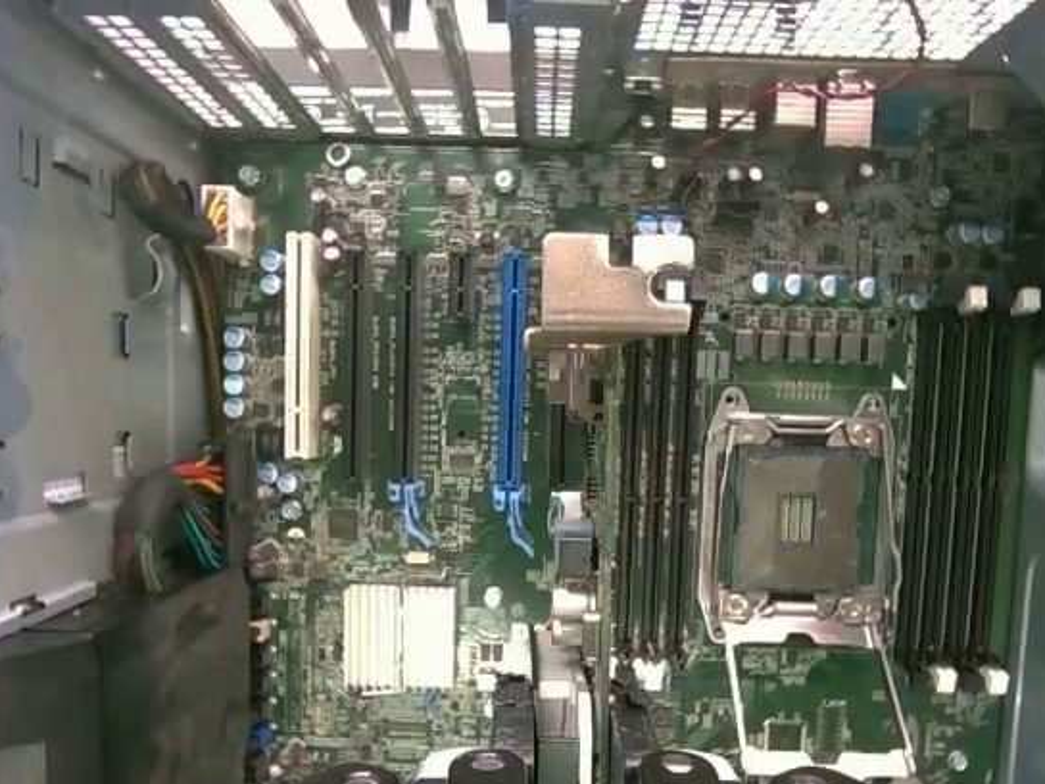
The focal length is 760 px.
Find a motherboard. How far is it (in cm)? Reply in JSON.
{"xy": [767, 494], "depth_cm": 30.0}
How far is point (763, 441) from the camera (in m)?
0.30
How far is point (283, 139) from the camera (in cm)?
29.2
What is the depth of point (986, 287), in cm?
29.1
